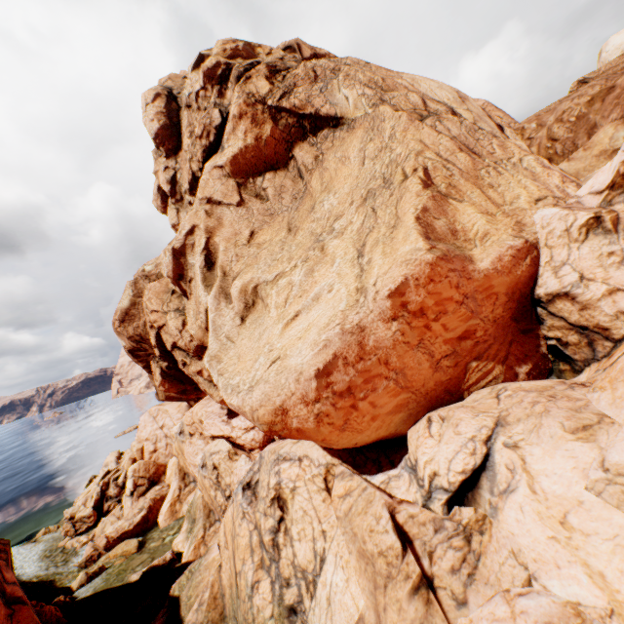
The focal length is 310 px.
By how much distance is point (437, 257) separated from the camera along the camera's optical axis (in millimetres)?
8852

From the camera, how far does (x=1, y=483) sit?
67.8 m

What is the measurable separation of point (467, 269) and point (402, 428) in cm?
556

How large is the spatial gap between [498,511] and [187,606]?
1471 centimetres

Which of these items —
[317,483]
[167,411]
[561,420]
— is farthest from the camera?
[167,411]

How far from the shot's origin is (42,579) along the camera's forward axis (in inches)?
1096

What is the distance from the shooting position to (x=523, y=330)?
11.0 metres

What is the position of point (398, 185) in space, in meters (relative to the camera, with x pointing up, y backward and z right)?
(4.58, -11.31, 3.13)

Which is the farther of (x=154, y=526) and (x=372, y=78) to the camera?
(x=154, y=526)

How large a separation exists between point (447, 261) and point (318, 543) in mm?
9600

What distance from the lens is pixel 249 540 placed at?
36.5 ft

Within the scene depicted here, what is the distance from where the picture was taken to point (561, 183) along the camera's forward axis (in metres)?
12.8

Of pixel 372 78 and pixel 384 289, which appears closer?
pixel 384 289

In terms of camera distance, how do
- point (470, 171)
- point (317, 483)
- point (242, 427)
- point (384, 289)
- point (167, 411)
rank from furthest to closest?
point (167, 411) > point (242, 427) > point (470, 171) > point (317, 483) > point (384, 289)

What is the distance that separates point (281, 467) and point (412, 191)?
1104 cm

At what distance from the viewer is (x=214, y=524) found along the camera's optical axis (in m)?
25.3

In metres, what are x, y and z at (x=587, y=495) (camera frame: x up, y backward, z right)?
(-3.46, -5.87, 5.18)

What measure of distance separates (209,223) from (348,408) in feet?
34.0

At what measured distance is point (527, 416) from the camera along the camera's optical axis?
7547mm

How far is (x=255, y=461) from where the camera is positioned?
44.7 ft

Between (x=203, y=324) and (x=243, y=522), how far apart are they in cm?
796

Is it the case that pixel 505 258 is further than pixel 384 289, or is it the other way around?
pixel 505 258

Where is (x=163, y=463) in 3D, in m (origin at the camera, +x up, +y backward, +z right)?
(-18.65, -38.38, -18.29)
